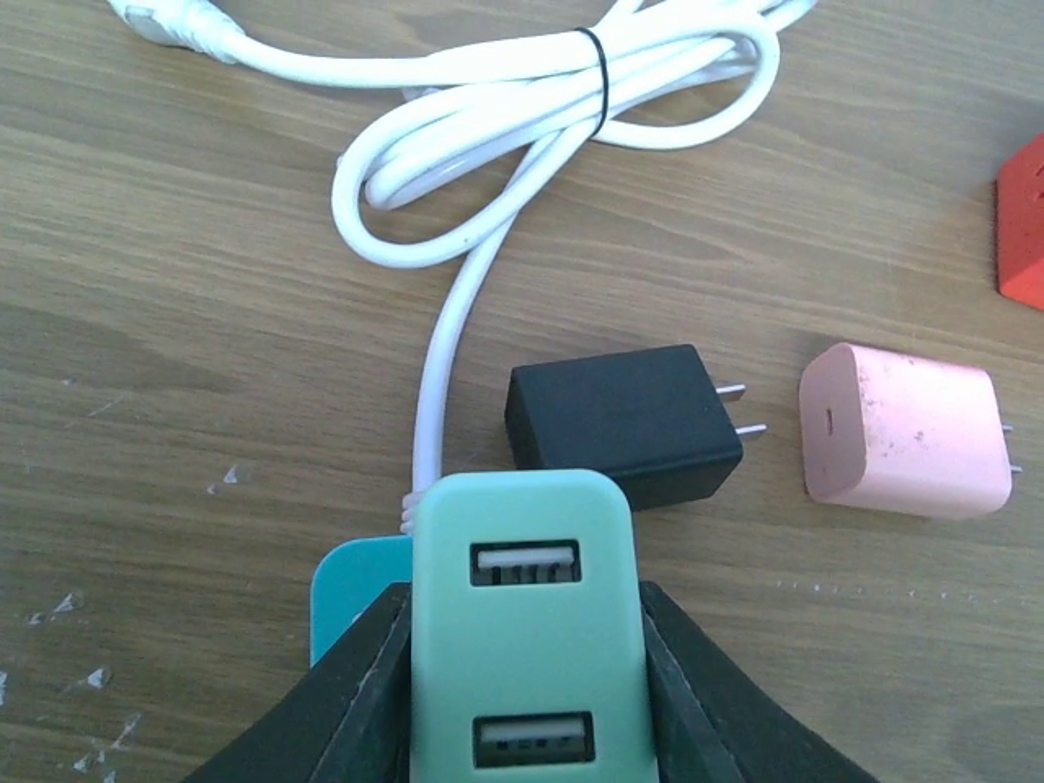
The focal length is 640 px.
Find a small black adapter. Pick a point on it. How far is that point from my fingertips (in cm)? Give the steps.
Where the fingertips would meet: at (524, 627), depth ≈ 9.5 cm
Small black adapter: at (640, 416), depth ≈ 15.0 cm
Ahead = object depth − fingertip depth = 15.0 − 9.5 = 5.5 cm
Right of the fingertips ≈ 2.7 cm
Down from the fingertips ≈ -3.0 cm
Total distance = √(ahead² + right² + down²) = √(5.5² + 2.7² + (-3.0)²) = 6.8 cm
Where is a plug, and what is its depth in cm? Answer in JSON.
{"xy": [1028, 248], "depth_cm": 21.2}
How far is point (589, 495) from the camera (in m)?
0.075
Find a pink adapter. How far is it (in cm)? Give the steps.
Location: (904, 433)
Opposite edges: (898, 511), (920, 359)
Size in pixels = √((920 − 898)² + (511 − 359)²) = 154 px
True size ≈ 4.1 cm
Distance = focal length × true size ÷ size in pixels = 640 × 4.1 ÷ 154 = 17.0 cm
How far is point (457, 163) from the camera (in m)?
0.188
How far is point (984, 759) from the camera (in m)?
0.161
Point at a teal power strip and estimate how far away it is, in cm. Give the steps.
Location: (530, 692)
Opposite edges: (413, 626), (641, 626)
Size in pixels = 641 − 413 = 228 px
True size ≈ 2.6 cm
Distance = focal length × true size ÷ size in pixels = 640 × 2.6 ÷ 228 = 7.3 cm
